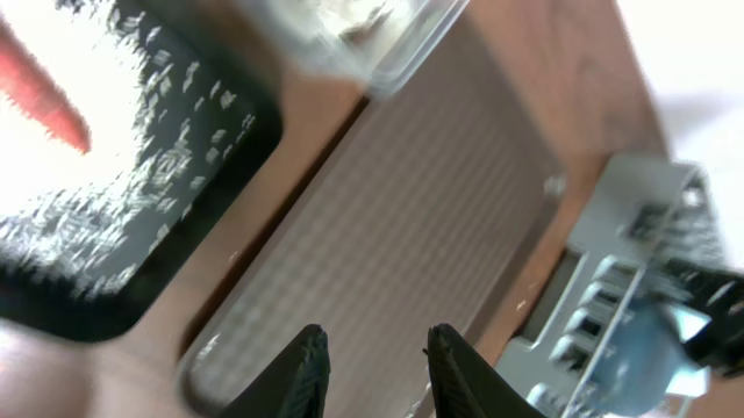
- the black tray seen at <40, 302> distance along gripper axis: 10 centimetres
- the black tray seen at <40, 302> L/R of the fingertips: Left
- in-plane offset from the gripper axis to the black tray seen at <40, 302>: Left: 20 centimetres, down: 7 centimetres
